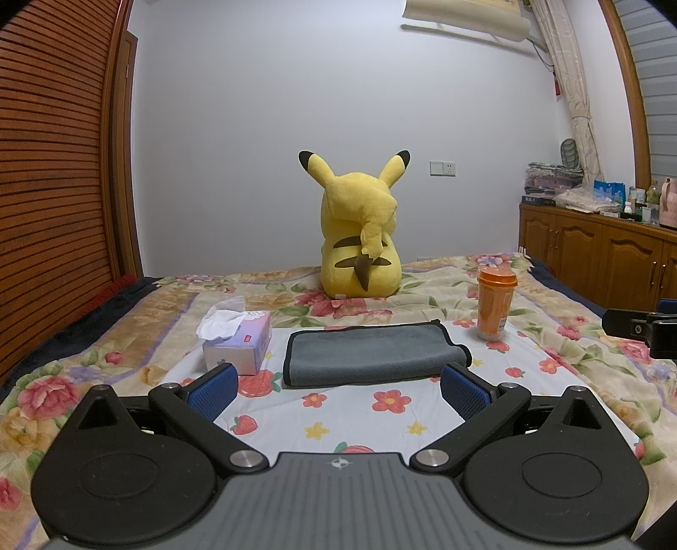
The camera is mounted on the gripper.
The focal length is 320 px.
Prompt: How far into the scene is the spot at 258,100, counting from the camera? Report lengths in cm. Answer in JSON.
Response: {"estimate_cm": 157.6}

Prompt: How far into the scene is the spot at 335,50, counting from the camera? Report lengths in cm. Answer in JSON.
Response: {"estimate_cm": 150.7}

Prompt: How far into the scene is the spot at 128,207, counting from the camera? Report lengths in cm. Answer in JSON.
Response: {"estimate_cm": 160.0}

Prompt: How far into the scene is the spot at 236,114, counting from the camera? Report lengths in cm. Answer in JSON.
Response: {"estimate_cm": 158.8}

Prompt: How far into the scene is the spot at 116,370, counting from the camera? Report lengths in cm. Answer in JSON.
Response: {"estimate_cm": 47.5}

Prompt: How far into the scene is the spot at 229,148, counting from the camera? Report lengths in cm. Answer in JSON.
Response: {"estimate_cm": 165.2}

